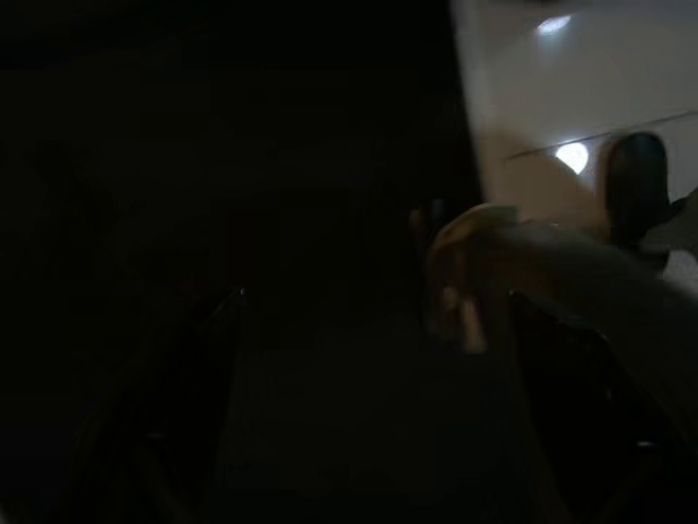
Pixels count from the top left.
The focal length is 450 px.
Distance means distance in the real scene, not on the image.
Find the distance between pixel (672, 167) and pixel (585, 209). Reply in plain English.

Just about 12.6 centimeters.

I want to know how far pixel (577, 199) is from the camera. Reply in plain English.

About 59.0 centimeters.

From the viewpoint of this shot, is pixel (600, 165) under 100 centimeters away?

Yes.

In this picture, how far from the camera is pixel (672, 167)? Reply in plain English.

I'd estimate 58.5 centimeters.

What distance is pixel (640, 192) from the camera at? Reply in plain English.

Depth: 56.3 centimeters.

